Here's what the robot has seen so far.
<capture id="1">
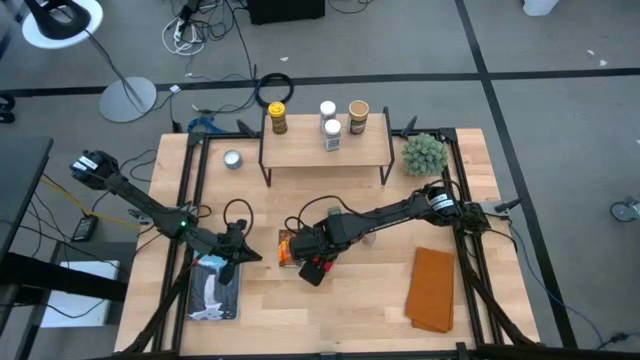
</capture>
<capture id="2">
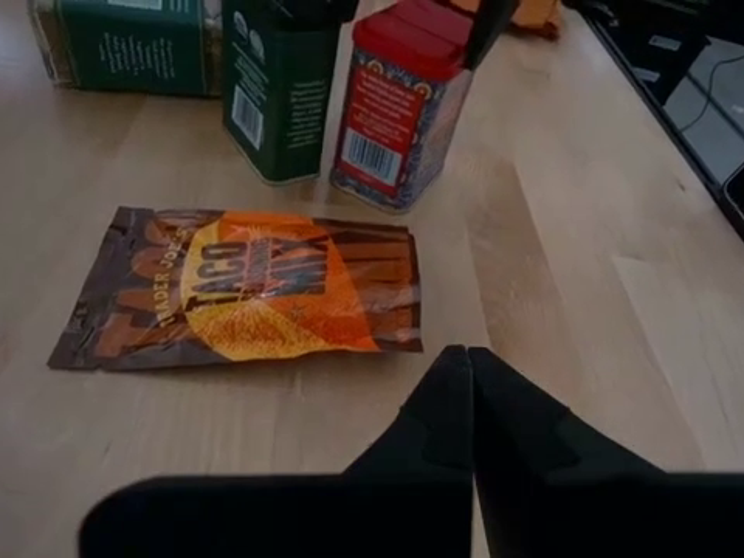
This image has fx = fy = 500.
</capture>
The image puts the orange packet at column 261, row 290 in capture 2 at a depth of 18.8 cm.
